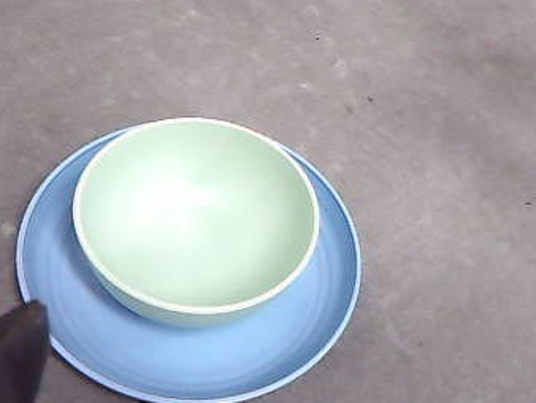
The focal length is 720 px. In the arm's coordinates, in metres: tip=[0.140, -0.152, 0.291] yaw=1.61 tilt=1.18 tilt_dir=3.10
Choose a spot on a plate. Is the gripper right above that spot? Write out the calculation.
Plate: at (292, 341)
Where the gripper would land: below the picture
Offset right in the picture ~ 0.034 m
Offset up in the picture ~ 0.157 m
Picture right, in the arm's axes = (cos(yaw), sin(yaw)) = (cos(1.61), sin(1.61)) = (-0.039, 0.999)
Picture up, in the arm's axes = (-sin(yaw), cos(yaw)) = (-0.999, -0.039)
Move = offset right * picture right + offset up * picture up = 0.034 * (-0.039, 0.999) + 0.157 * (-0.999, -0.039) = (-0.158, 0.028) m
New position = tip + move = (0.140, -0.152) + (-0.158, 0.028) = (-0.018, -0.124) m
Length of the move = sqrt((-0.158)**2 + 0.028**2) = 0.160 m
Lined up (within 0.02 m)? 0.160 >= 0.02, so no
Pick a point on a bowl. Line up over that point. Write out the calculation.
Bowl: at (197, 214)
Where the gripper would land: below the picture
Offset right in the picture ~ -0.030 m
Offset up in the picture ~ 0.244 m
Picture right, in the arm's axes = (cos(yaw), sin(yaw)) = (cos(1.61), sin(1.61)) = (-0.039, 0.999)
Picture up, in the arm's axes = (-sin(yaw), cos(yaw)) = (-0.999, -0.039)
Move = offset right * picture right + offset up * picture up = -0.030 * (-0.039, 0.999) + 0.244 * (-0.999, -0.039) = (-0.243, -0.039) m
New position = tip + move = (0.140, -0.152) + (-0.243, -0.039) = (-0.103, -0.191) m
Length of the move = sqrt((-0.243)**2 + (-0.039)**2) = 0.246 m
Lined up before the move (within 0.02 m)? 0.246 >= 0.02, so no
